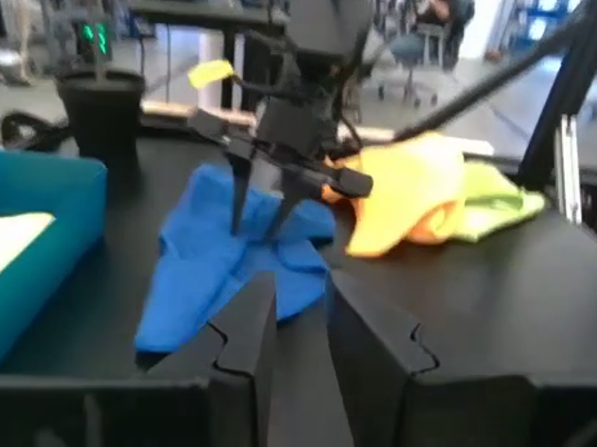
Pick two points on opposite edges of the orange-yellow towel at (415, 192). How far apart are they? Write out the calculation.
Real size ≈ 12.1 cm
Endpoints: (353, 206), (462, 182)
Size in pixels = √((462 − 353)² + (206 − 182)²) = 112 px
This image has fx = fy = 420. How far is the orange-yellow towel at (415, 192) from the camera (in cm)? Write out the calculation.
Distance from the camera = focal length × real size / size in pixels = 420 × 12.1 / 112 = 45.4 cm
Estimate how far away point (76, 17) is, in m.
4.923
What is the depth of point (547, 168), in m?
0.617
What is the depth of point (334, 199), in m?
0.532
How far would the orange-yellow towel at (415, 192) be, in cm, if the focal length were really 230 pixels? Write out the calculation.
Distance from the camera = focal length × real size / size in pixels = 230 × 12.1 / 112 = 24.8 cm
